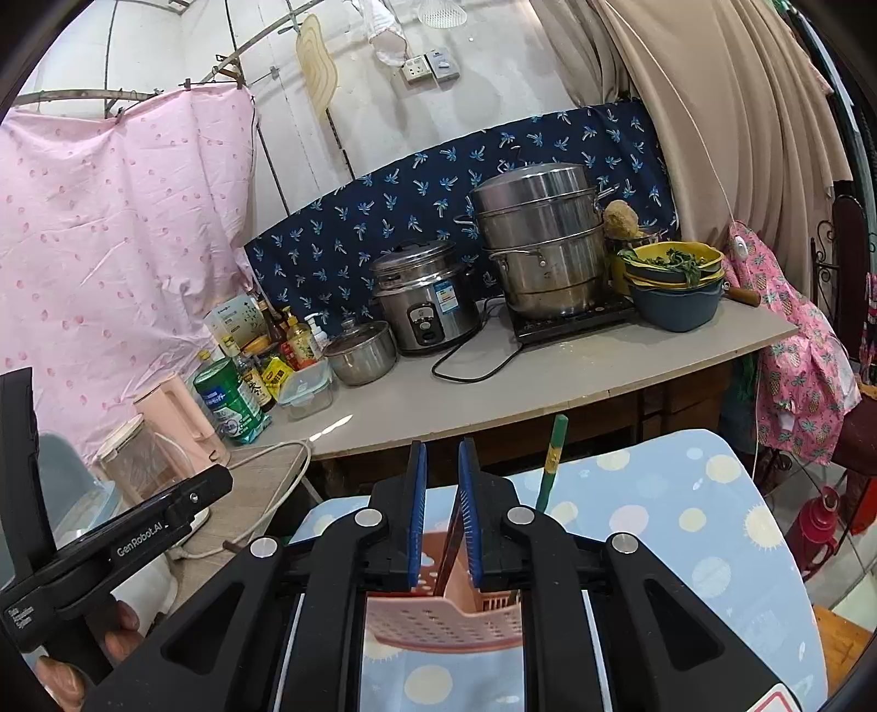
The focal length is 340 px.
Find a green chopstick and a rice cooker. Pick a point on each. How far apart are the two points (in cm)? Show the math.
Green chopstick: pixel (558, 434), depth ≈ 20.5 cm
Rice cooker: pixel (425, 297), depth ≈ 79.9 cm
Gap across the image ≈ 23.8 cm
Depth gap = 79.9 - 20.5 = 59.4 cm
Total distance = √(gap across the image² + depth gap²) = √(23.8² + 59.4²) = 64.0 cm
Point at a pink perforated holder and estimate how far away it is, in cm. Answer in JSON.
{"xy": [467, 619], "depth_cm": 21.4}
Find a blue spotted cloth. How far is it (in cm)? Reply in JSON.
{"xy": [312, 260], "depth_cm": 107.7}
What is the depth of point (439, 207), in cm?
94.8
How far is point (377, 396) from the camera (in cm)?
77.4
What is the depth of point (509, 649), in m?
0.245
